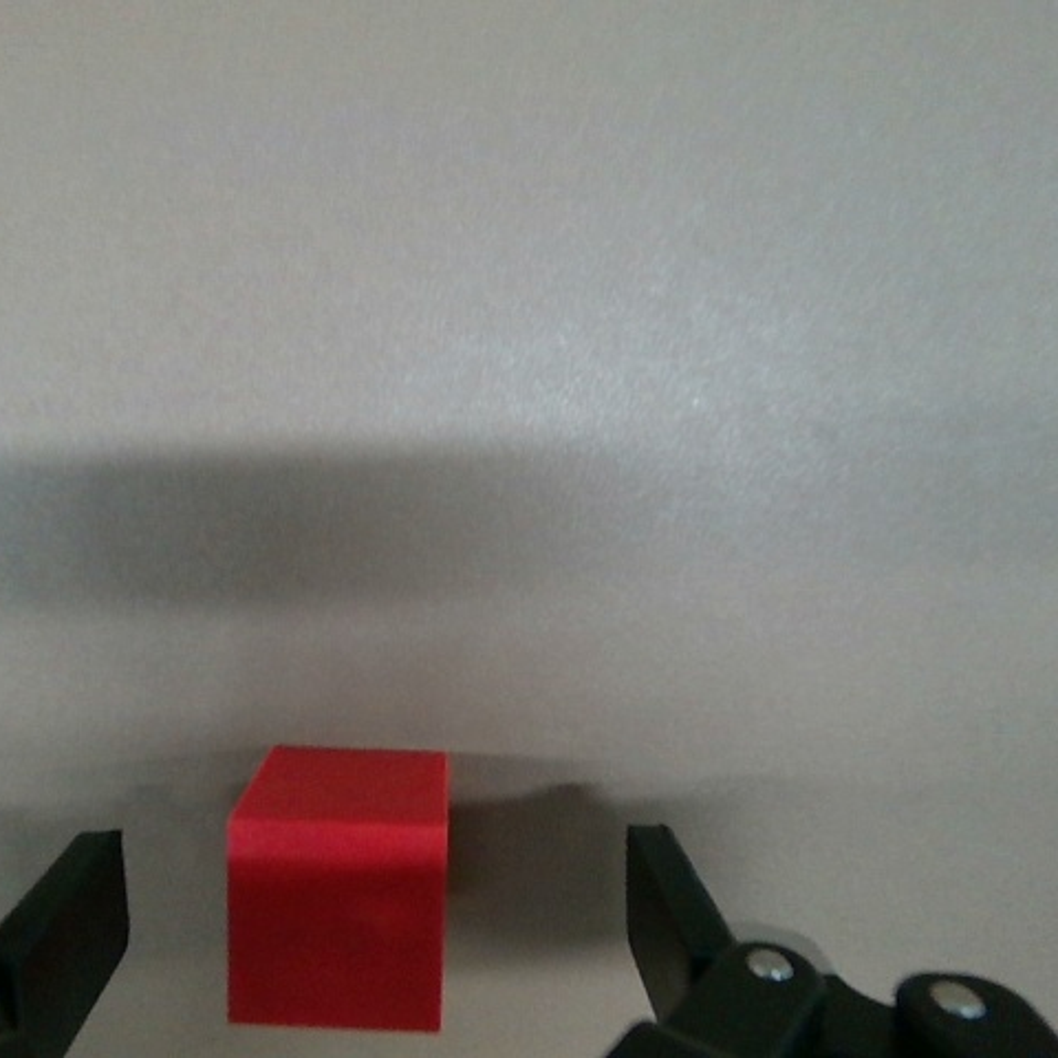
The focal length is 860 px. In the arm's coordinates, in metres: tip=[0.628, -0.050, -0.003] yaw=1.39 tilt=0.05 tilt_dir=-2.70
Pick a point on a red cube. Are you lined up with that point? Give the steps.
Red cube: pixel (340, 882)
Where the gripper would land: (376, 842)
Offset right in the image: about -0.003 m
Offset up in the image: about 0.009 m (measured parallel to the ground, though from here the point appears below the landing spot)
Image right, in the arm's axes = (cos(yaw), sin(yaw)) = (cos(1.39), sin(1.39)) = (0.180, 0.984)
Image up, in the arm's axes = (-sin(yaw), cos(yaw)) = (-0.984, 0.180)
Move = offset right * image right + offset up * image up = -0.003 * (0.180, 0.984) + 0.009 * (-0.984, 0.180) = (-0.009, -0.001) m
New position = tip + move = (0.628, -0.050) + (-0.009, -0.001) = (0.619, -0.051) m
Distance to move = sqrt((-0.009)^2 + (-0.001)^2) = 0.009 m
Lined up (within 0.02 m)? 0.009 < 0.02, so yes
